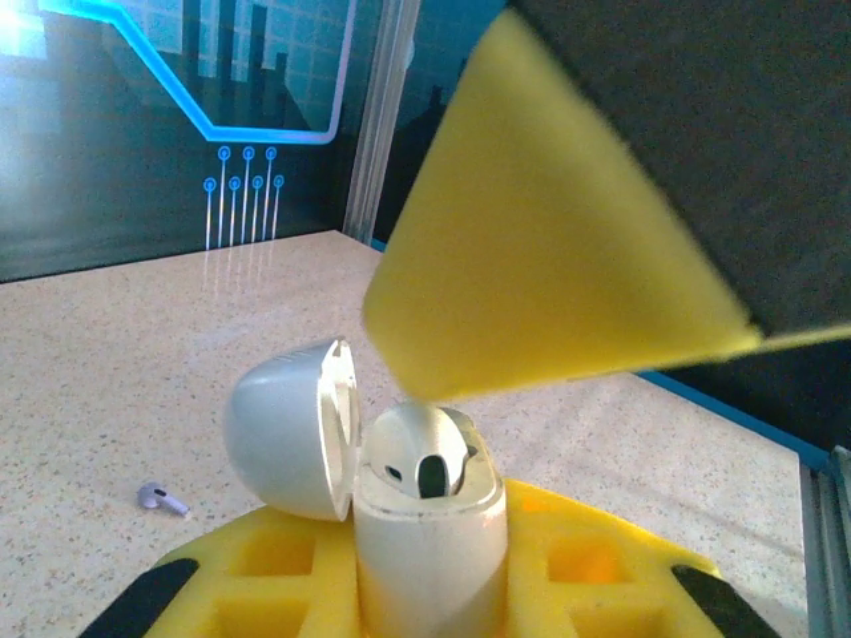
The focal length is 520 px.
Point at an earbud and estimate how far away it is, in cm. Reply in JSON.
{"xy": [152, 497], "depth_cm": 31.2}
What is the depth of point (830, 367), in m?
0.58
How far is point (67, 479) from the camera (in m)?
0.32
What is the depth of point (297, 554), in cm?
7.0
